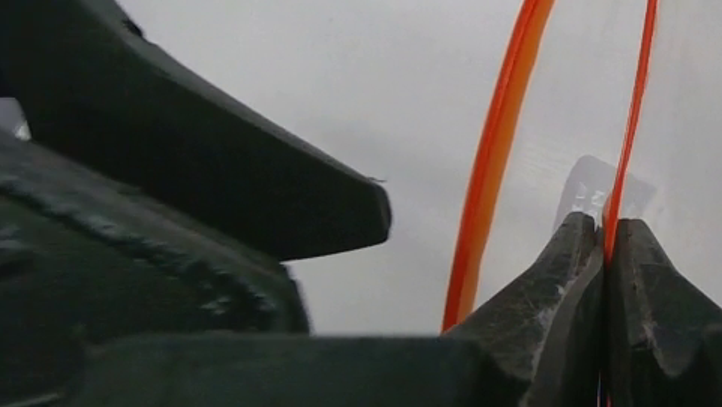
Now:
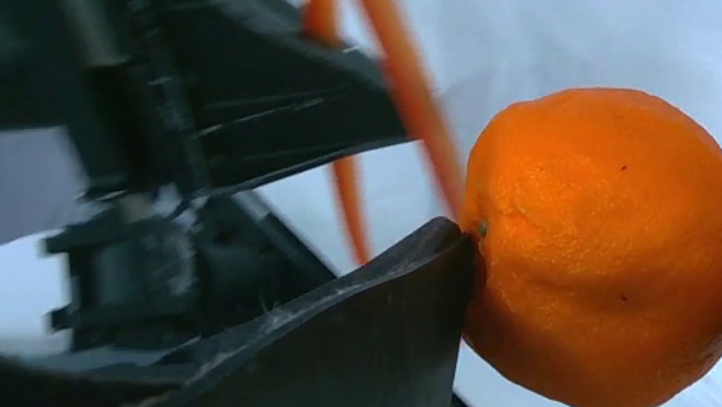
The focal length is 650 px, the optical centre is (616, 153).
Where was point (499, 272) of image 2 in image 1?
moved
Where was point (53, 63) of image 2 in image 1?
moved
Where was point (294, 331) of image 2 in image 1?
on the gripper
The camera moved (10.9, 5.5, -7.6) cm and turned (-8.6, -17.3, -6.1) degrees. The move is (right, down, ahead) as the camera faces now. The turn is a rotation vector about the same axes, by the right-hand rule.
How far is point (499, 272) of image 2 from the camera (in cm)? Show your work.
In image 1: it moved, so can't triangulate
Depth by eye ≈ 12.2 cm
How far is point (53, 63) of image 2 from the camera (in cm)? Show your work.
In image 1: it moved, so can't triangulate
Depth by eye ≈ 17.2 cm
